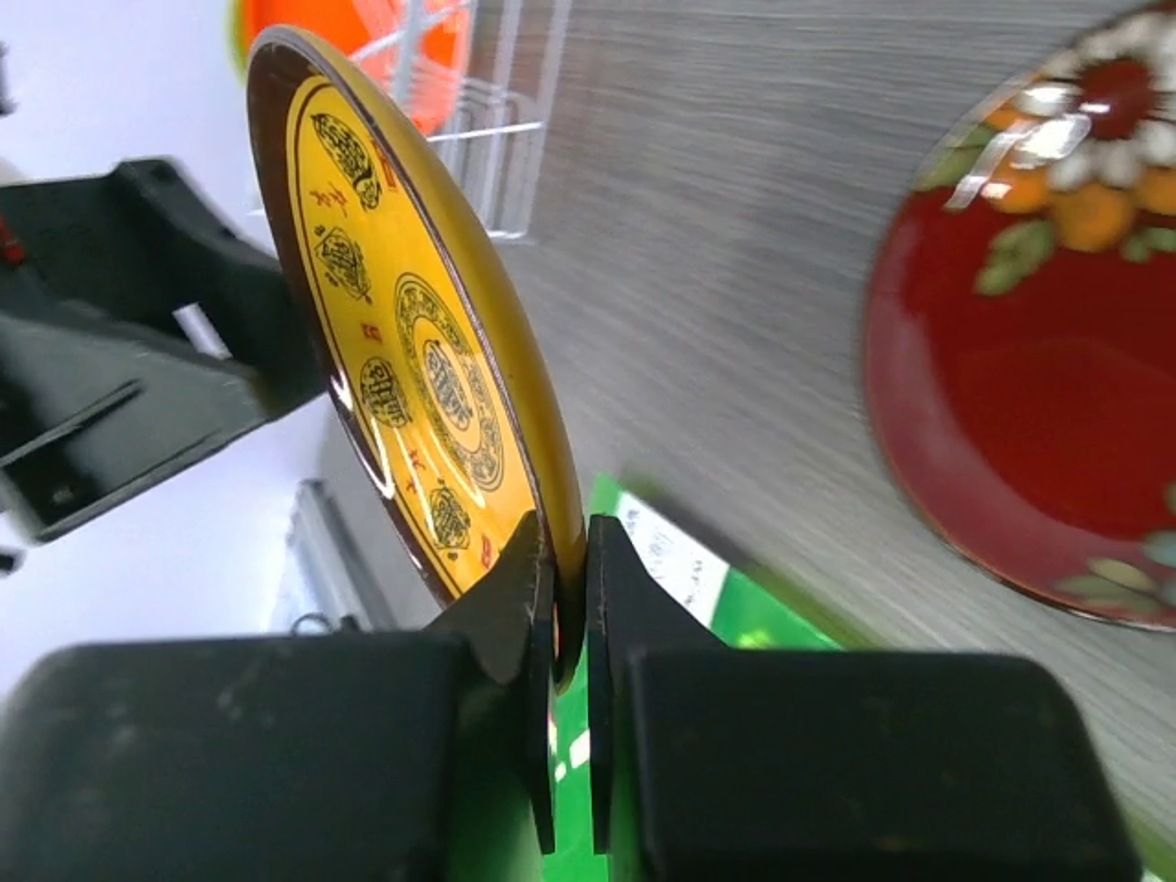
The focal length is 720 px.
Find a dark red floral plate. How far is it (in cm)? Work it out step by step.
Pixel: (1022, 320)
Edge pixels: (1020, 81), (1020, 588)
Apparent size = 588 − 81 = 507 px
Real size ≈ 14.5 cm
Depth = focal length × real size / apparent size = 720 × 14.5 / 507 = 20.6 cm
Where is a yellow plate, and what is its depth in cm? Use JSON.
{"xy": [438, 384], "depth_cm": 18.7}
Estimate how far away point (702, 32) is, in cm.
33.4
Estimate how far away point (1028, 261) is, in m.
0.208
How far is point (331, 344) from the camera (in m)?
0.218
